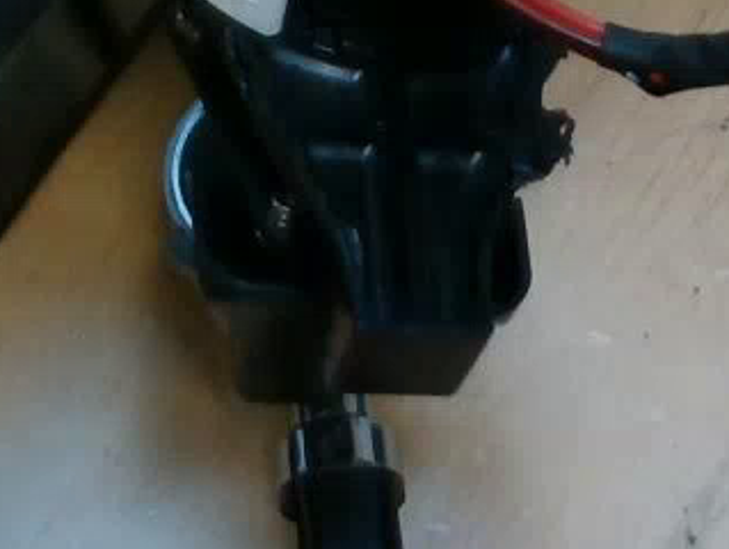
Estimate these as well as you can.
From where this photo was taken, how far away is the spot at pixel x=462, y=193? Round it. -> Close to 20 cm.
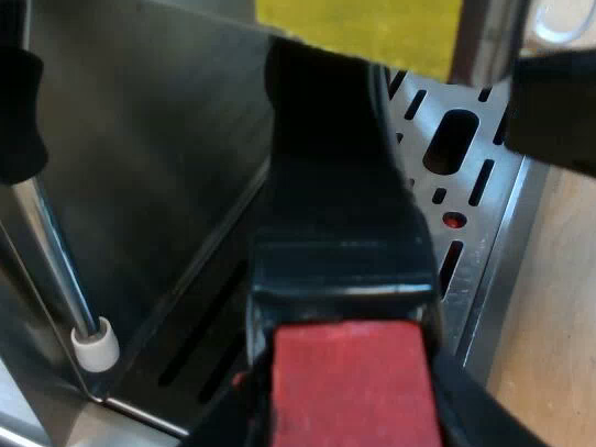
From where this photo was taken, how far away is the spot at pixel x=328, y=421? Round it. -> Close to 8 cm.
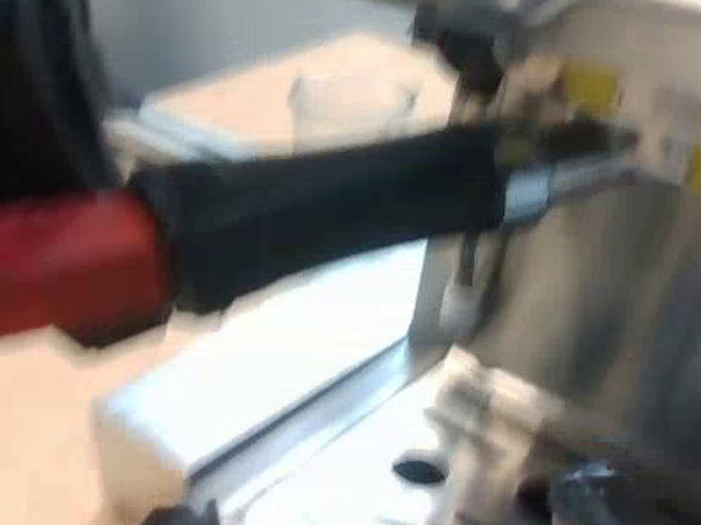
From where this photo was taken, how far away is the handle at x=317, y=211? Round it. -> Close to 25 cm.
